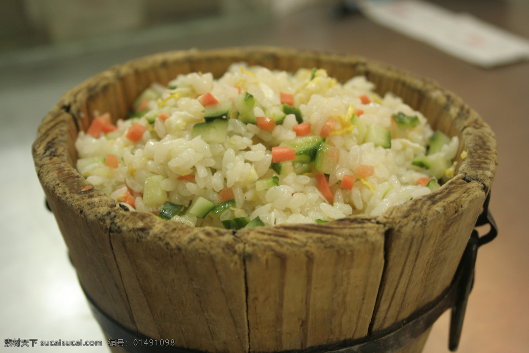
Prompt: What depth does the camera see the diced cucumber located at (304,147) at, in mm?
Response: The diced cucumber located at (304,147) sits about 224 mm away.

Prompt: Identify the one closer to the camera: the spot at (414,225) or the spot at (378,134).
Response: The spot at (414,225).

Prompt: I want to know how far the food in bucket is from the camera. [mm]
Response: 228 mm from the camera.

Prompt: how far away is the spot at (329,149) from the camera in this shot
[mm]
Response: Somewhere near 223 mm.

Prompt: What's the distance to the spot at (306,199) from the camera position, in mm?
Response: The spot at (306,199) sits about 216 mm away.

